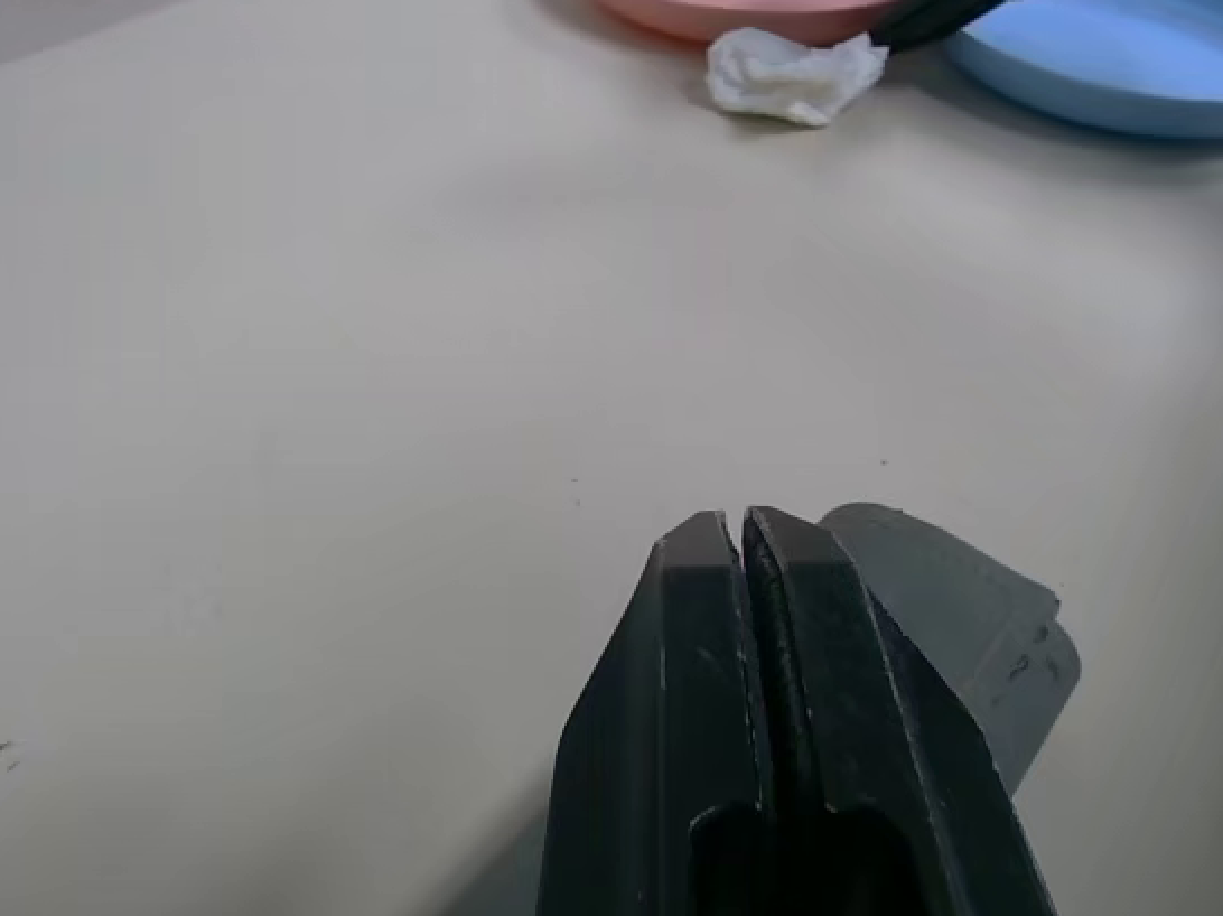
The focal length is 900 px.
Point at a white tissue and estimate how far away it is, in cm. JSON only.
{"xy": [764, 75], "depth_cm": 35.3}
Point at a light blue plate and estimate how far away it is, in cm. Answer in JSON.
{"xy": [1147, 43], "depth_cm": 41.9}
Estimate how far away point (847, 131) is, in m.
0.361
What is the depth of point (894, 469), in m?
0.231
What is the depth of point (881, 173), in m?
0.340
